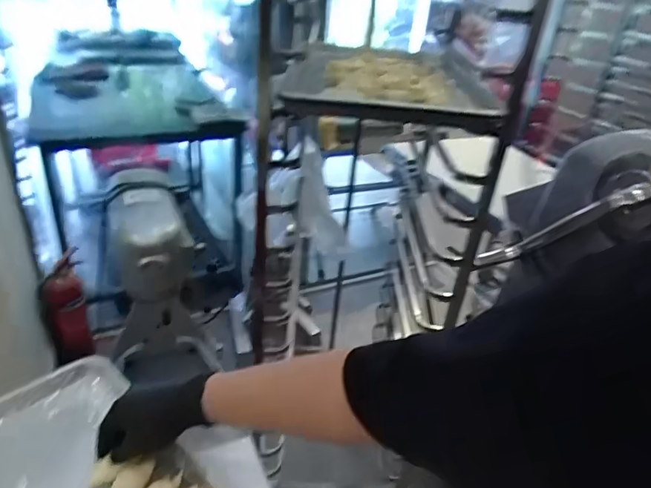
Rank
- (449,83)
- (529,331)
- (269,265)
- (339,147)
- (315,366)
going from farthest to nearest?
(339,147)
(269,265)
(449,83)
(315,366)
(529,331)

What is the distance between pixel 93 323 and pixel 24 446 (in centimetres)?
157.8

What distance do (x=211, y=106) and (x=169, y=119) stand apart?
0.310m

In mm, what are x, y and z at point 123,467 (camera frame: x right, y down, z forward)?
(-244, 270, 582)

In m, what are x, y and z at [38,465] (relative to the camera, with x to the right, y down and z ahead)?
(-0.377, 0.292, 0.635)

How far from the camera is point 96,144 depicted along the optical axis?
2.291 metres

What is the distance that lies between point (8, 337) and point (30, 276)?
277 mm

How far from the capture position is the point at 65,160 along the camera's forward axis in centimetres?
255.9

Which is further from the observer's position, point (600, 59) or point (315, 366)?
point (600, 59)

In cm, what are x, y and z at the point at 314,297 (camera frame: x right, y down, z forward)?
(-5.9, 28.0, 254.1)

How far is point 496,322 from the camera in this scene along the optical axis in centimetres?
35.8

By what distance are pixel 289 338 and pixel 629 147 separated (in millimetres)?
1480

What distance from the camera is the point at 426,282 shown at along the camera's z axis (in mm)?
1956

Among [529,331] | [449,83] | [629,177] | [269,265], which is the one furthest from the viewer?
[269,265]

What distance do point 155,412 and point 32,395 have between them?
0.230m

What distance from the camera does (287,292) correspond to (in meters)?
2.013

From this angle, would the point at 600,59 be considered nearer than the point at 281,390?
No

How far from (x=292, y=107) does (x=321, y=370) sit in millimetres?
495

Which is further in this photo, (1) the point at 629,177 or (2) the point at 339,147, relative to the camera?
(2) the point at 339,147

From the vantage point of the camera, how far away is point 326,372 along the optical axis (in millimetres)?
525

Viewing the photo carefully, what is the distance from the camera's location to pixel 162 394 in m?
0.564

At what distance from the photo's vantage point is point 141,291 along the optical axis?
162.8 centimetres

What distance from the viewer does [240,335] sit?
242.6 centimetres
